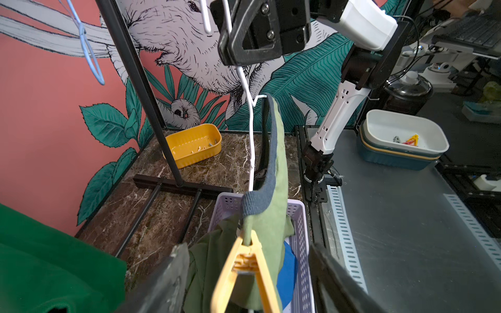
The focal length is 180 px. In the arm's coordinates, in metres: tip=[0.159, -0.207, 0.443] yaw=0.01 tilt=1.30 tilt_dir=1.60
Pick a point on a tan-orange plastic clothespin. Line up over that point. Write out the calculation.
Tan-orange plastic clothespin: at (245, 268)
Going straight down, the gripper lands at: (248, 259)
Offset right in the picture ≈ -0.002 m
Offset up in the picture ≈ -0.004 m
Picture right, in the arm's axes = (cos(yaw), sin(yaw)) = (cos(0.01), sin(0.01)) = (1.000, 0.010)
Picture up, in the arm's axes = (-sin(yaw), cos(yaw)) = (-0.010, 1.000)
Move = offset right * picture right + offset up * picture up = -0.002 * (1.000, 0.010) + (-0.004) * (-0.010, 1.000) = (-0.002, -0.004) m
New position = tip + move = (0.159, -0.207) + (-0.002, -0.004) = (0.157, -0.211) m
Distance to move = sqrt((-0.002)^2 + (-0.004)^2) = 0.004 m
Already lined up (within 0.02 m)? 0.004 < 0.02, so yes
